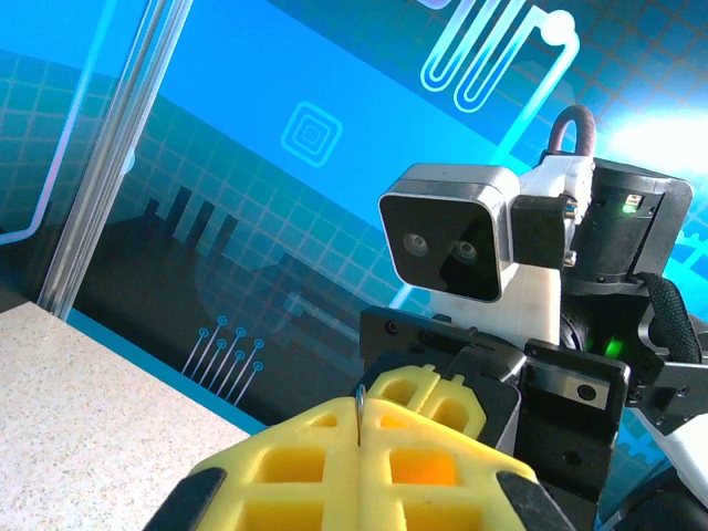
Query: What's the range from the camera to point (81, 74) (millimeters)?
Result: 550
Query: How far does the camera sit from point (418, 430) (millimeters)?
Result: 75
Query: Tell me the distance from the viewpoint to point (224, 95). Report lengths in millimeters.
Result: 630
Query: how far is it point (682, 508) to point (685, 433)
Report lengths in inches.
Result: 4.5
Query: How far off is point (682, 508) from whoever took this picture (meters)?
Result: 0.309
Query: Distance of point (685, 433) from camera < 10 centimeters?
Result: No
